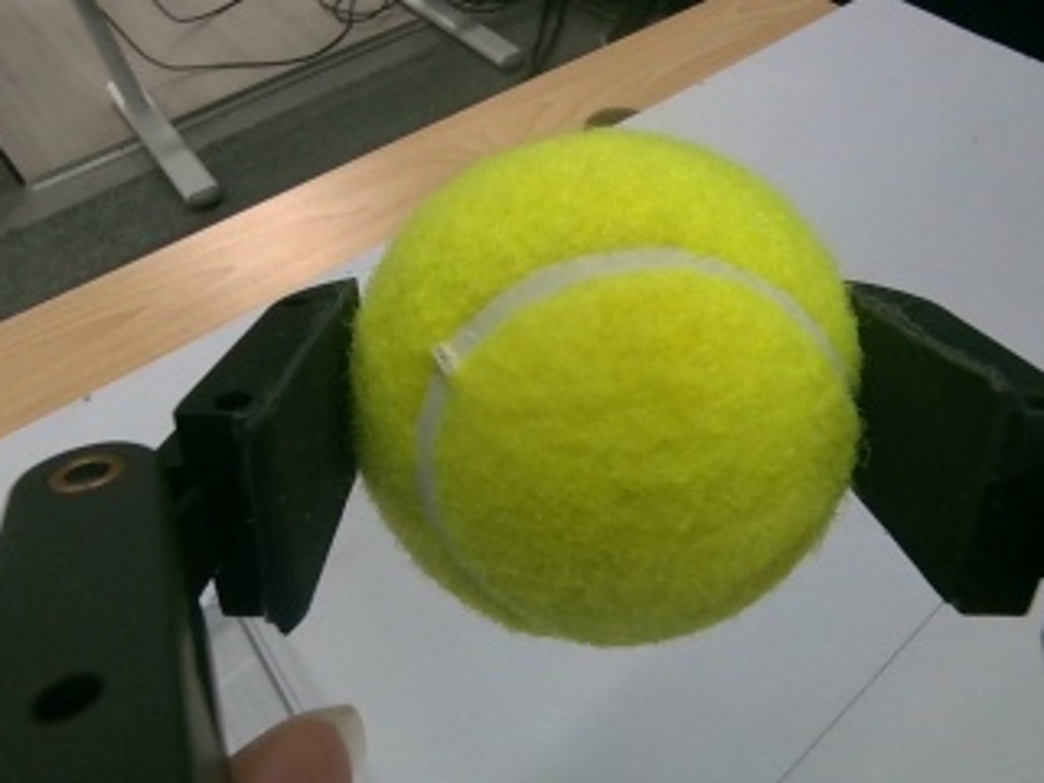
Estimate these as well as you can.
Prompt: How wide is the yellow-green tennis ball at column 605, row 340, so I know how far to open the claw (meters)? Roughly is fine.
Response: 0.07 m

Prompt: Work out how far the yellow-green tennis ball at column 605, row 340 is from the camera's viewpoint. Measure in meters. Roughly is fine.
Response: 0.08 m

